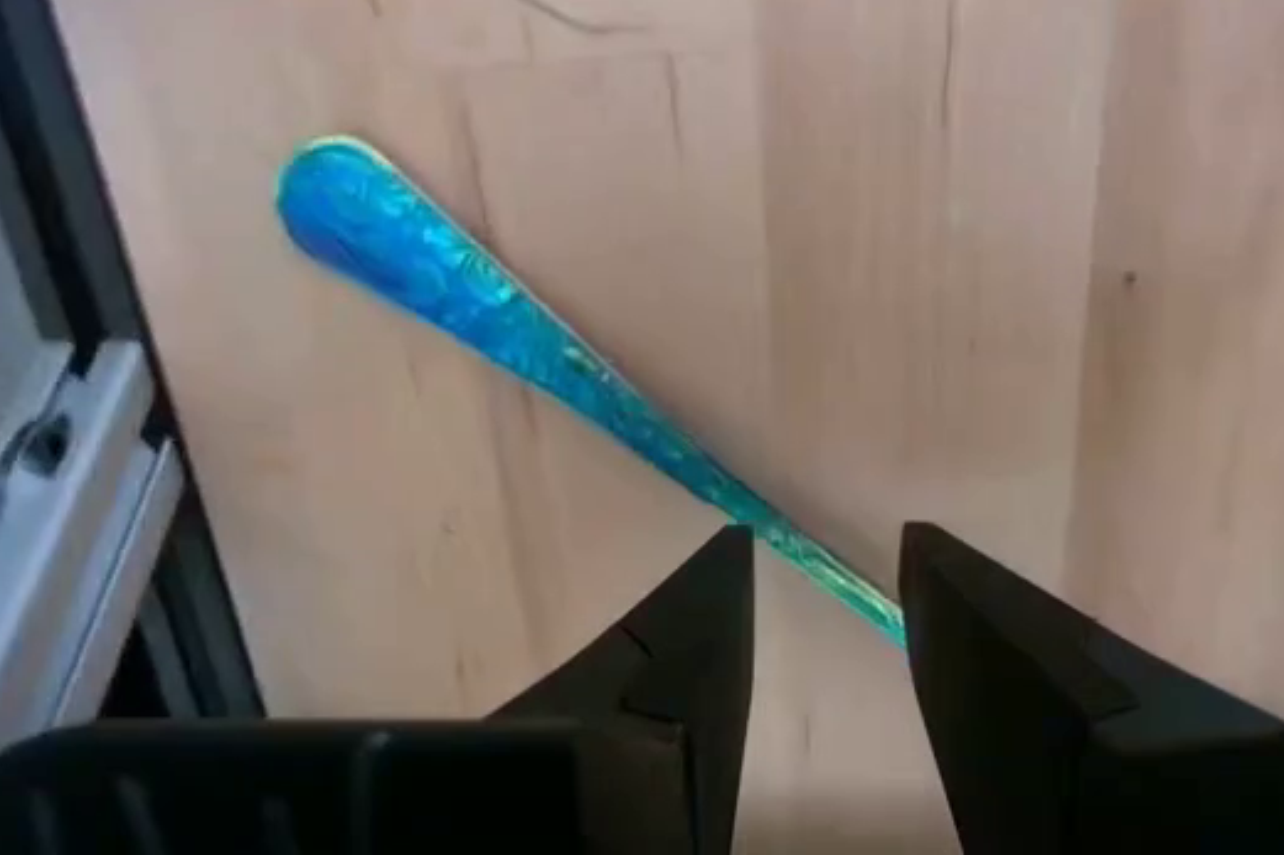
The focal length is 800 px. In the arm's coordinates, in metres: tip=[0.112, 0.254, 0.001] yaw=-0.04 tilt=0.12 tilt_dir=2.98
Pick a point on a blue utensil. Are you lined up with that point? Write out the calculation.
Blue utensil: at (558, 373)
Where the gripper would land: (840, 503)
Gap right in the image ~ -0.042 m
Gap up in the image ~ 0.020 m
Image right, in the arm's axes = (cos(yaw), sin(yaw)) = (cos(-0.04), sin(-0.04)) = (0.999, -0.040)
Image up, in the arm's axes = (-sin(yaw), cos(yaw)) = (0.040, 0.999)
Move = gap right * image right + gap up * image up = -0.042 * (0.999, -0.040) + 0.020 * (0.040, 0.999) = (-0.041, 0.022) m
Goal = tip + move = (0.112, 0.254) + (-0.041, 0.022) = (0.071, 0.276) m
Distance to move = sqrt((-0.041)**2 + 0.022**2) = 0.047 m
Lined up (within 0.02 m)? 0.047 >= 0.02, so no
